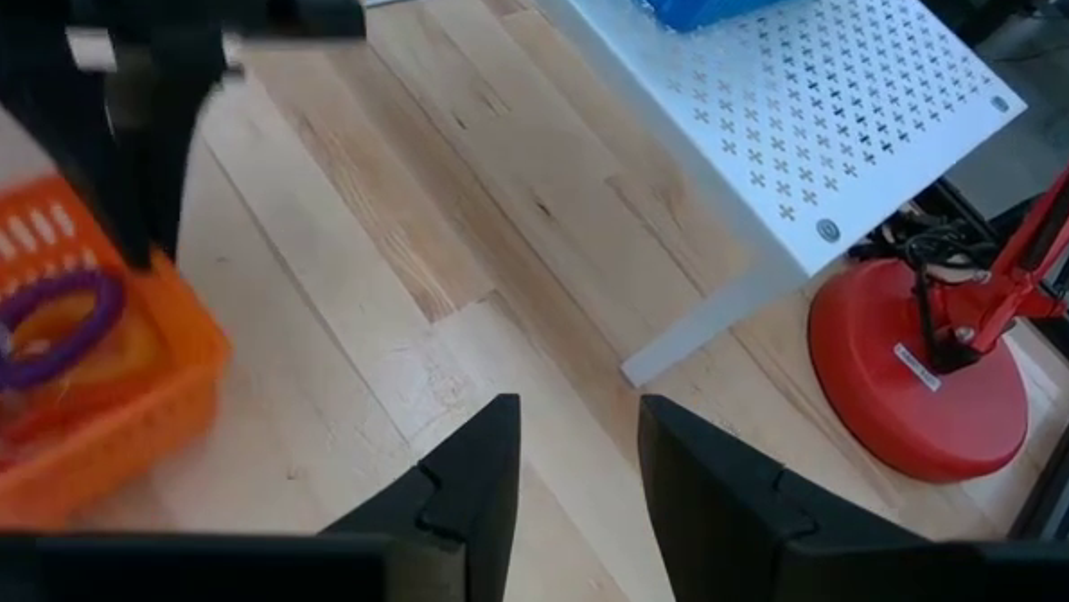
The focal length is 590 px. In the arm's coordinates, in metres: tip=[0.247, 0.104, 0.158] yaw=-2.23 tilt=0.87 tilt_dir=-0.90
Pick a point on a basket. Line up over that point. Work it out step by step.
Basket: pixel (27, 234)
Spot straight below the gripper: (444, 534)
Error right in the image ≈ -0.175 m
Error up in the image ≈ 0.097 m
Image right, in the arm's axes = (cos(yaw), sin(yaw)) = (cos(-2.23), sin(-2.23)) = (-0.612, -0.790)
Image up, in the arm's axes = (-sin(yaw), cos(yaw)) = (0.790, -0.612)
Move = error right × image right + error up × image up = -0.175 × (-0.612, -0.790) + 0.097 × (0.790, -0.612) = (0.184, 0.079) m
New position = tip + move = (0.247, 0.104) + (0.184, 0.079) = (0.431, 0.183) m
Distance to move = √(0.184² + 0.079²) = 0.200 m
Lined up already (within 0.02 m)? 0.200 ≥ 0.02, so no
